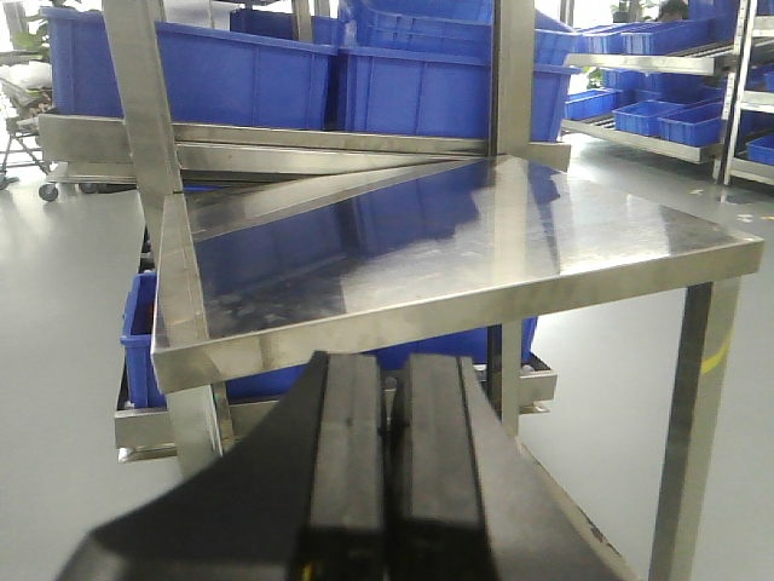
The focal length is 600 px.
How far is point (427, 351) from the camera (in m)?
1.298
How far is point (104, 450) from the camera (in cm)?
147.5
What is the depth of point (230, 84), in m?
1.028
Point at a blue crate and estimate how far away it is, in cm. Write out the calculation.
Position in the image: (694, 126)
Endpoints: (689, 108), (695, 145)
Size in the image = √((695 - 689)² + (145 - 108)²) = 37 px
Actual size ≈ 24.3 cm
Distance = focal length · actual size / size in the image = 600 · 24.3 / 37 = 394.1 cm
